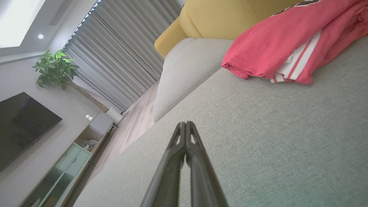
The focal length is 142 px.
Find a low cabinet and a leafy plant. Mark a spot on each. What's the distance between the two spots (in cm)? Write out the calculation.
Low cabinet: pixel (72, 161), depth ≈ 192.6 cm
Leafy plant: pixel (54, 68), depth ≈ 254.6 cm
Gap across the image ≈ 173.7 cm
Depth gap = 254.6 - 192.6 = 62.0 cm
Total distance = √(gap across the image² + depth gap²) = √(173.7² + 62.0²) = 184.4 cm
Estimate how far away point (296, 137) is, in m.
0.15
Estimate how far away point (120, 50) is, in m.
3.31
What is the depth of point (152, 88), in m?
3.33
